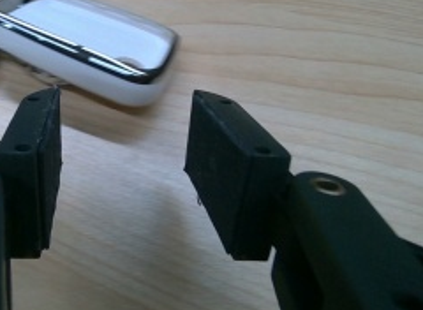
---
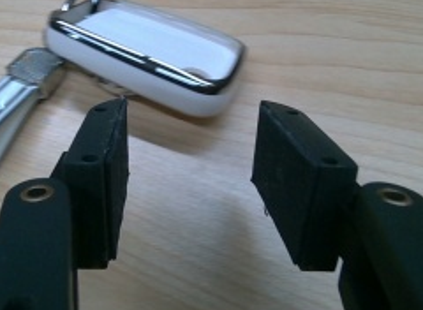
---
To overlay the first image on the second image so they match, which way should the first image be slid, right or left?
right
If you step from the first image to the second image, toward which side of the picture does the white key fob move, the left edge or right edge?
right edge
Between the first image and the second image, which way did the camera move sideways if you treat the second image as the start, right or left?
right
